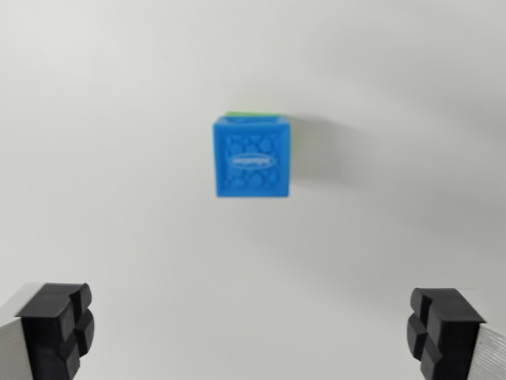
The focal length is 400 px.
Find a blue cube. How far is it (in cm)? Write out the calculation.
Pixel: (251, 144)
Edges: (215, 156), (288, 156)
Span in the image = 288 - 215 = 73 px
Real span ~ 5.2 cm
Distance = focal length * real span / span in the image = 400 * 5.2 / 73 = 28.5 cm
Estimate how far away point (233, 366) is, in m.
0.451
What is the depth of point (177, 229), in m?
0.406
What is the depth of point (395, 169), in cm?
38.8
